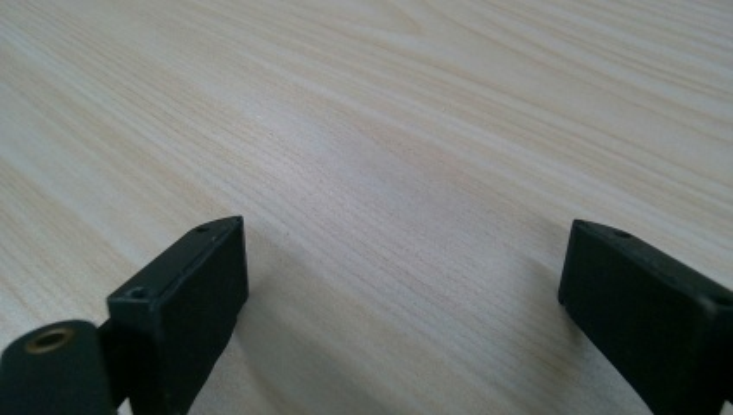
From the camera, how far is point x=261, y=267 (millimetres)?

106 millimetres

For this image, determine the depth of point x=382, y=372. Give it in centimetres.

9 centimetres

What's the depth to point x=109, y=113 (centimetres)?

13 centimetres

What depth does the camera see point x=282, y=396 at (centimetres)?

9 centimetres

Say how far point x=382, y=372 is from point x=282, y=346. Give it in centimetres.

3 centimetres

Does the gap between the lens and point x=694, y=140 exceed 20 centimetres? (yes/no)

No

